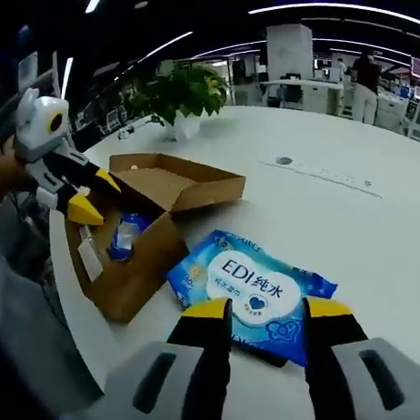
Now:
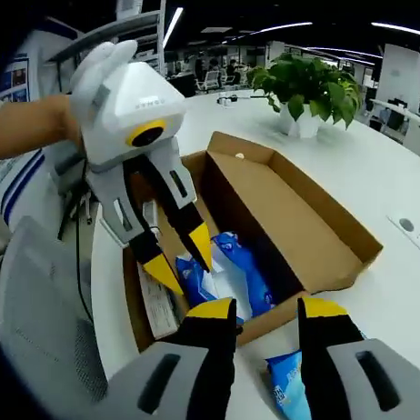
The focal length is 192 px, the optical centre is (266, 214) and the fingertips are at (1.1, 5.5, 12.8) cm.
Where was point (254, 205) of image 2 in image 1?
[141, 187]
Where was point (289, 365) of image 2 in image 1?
[180, 273]
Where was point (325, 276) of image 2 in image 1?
[189, 205]
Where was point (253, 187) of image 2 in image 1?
[142, 180]
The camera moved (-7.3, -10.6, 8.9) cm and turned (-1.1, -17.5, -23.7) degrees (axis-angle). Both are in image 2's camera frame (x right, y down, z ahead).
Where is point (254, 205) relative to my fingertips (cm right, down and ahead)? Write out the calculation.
Match in image 1: (141, 187)
Lens distortion: too large to triangulate
Depth by eye ≈ 23.5 cm
Right of the camera = (x - centre x) * depth / focal length = (254 - 266) * 23.5 / 192 = -1.5 cm
Down from the camera = (y - centre y) * depth / focal length = (205 - 214) * 23.5 / 192 = -1.1 cm
From the fingertips = (right, down, depth) - fingertips = (-1.5, -1.1, 23.5) - (1.1, 5.5, 12.8) = (-2.6, -6.6, 10.7) cm
If I closed now, would that point be between the fingertips? no
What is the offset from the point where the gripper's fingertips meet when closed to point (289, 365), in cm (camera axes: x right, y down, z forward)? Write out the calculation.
Match in image 1: (180, 273)
Lens distortion: too large to triangulate
Depth by eye ≈ 13.4 cm
Right of the camera ≈ 2.1 cm
Down from the camera ≈ 13.8 cm
From the fingertips = (right, down, depth) - fingertips = (2.1, 13.8, 13.4) - (1.1, 5.5, 12.8) = (1.0, 8.3, 0.6) cm
If I closed now, would that point be between the fingertips? no
